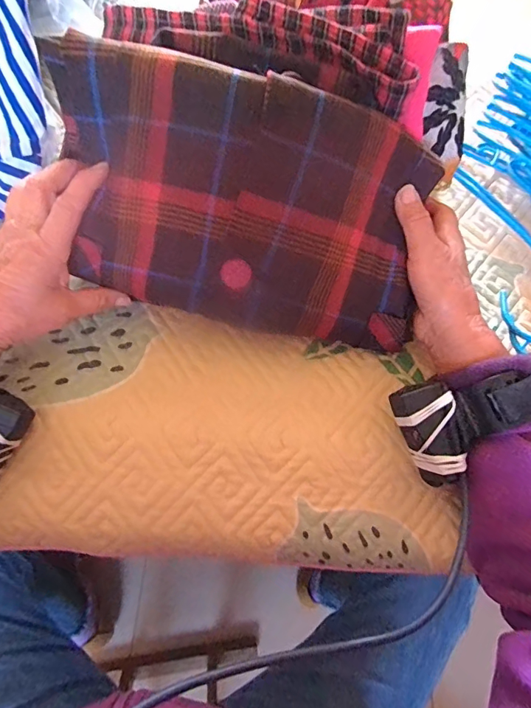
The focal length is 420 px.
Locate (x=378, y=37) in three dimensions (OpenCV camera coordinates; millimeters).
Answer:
(75, -209, 277)

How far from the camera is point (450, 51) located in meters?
0.334

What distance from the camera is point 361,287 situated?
0.327 meters

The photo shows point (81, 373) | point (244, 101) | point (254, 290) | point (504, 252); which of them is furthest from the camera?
point (504, 252)

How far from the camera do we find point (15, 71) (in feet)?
1.151

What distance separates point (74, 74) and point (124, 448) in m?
0.257

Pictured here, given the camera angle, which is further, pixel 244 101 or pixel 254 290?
pixel 254 290

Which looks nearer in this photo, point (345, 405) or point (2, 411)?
point (2, 411)

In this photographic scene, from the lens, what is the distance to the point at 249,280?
302 mm

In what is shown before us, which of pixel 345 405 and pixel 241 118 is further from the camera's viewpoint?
pixel 345 405

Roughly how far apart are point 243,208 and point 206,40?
0.361 ft

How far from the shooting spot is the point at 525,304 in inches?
15.49

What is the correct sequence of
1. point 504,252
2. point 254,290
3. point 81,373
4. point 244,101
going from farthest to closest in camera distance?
point 504,252
point 81,373
point 254,290
point 244,101

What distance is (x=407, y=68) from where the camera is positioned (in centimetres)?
27.7

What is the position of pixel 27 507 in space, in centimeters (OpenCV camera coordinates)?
(-17.7, 11.4, 31.3)

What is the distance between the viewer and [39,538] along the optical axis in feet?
1.051

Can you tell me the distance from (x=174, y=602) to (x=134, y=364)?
0.728m

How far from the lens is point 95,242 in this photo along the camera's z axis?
0.311 meters

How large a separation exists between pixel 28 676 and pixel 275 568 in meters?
0.542

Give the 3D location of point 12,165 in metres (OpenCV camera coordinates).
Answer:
(-0.217, -0.162, 0.361)

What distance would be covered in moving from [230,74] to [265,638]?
0.949 meters

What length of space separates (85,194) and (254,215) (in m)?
0.122

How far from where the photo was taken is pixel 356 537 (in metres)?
0.317
